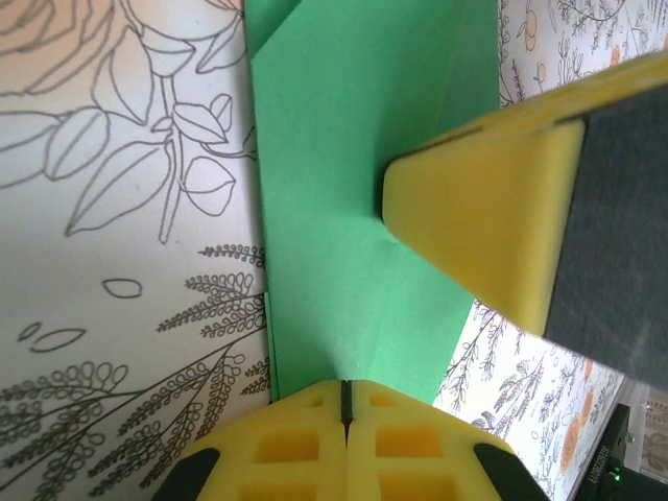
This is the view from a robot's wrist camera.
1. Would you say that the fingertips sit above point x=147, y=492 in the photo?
yes
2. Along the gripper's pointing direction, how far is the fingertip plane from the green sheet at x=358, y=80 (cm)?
~2.1 centimeters
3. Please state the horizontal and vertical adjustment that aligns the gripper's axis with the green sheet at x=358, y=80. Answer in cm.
right 0.2 centimeters / up 6.7 centimeters
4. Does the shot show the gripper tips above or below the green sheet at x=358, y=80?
below
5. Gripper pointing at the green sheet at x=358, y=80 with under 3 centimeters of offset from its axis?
no
